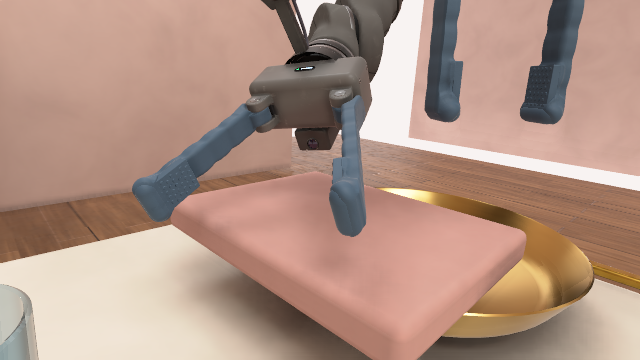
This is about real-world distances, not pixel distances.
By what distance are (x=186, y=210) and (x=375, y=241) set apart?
168mm

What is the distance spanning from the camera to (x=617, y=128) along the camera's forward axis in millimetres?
3203

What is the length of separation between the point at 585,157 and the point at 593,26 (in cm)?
115.2

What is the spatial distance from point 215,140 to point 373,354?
189 mm

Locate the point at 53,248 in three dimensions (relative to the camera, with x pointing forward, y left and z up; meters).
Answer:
(1.363, 0.987, -0.254)

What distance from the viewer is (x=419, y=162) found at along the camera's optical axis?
3.24 meters

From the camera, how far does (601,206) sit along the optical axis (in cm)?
223.5

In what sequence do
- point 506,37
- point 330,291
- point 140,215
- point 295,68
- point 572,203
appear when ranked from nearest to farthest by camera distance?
point 330,291, point 295,68, point 140,215, point 572,203, point 506,37

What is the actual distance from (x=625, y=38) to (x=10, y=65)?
13.862 feet

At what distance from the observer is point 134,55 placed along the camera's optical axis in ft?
6.24

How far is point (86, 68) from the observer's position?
1.77m

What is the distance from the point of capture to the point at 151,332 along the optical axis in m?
0.29

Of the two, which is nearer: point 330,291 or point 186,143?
point 330,291

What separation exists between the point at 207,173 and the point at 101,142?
626 millimetres

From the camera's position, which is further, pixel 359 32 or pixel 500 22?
pixel 500 22

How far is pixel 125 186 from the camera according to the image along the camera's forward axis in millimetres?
2016

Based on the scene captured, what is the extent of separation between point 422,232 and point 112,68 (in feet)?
6.59

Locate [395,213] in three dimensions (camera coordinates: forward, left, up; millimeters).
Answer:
(336, -69, -31)

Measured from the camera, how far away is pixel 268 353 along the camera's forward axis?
277mm

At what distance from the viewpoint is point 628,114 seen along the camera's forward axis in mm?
3137

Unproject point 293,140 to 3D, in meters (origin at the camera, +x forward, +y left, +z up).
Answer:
(4.046, 0.291, 0.434)

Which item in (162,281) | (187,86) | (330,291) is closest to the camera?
(330,291)

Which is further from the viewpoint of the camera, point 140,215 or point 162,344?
point 140,215
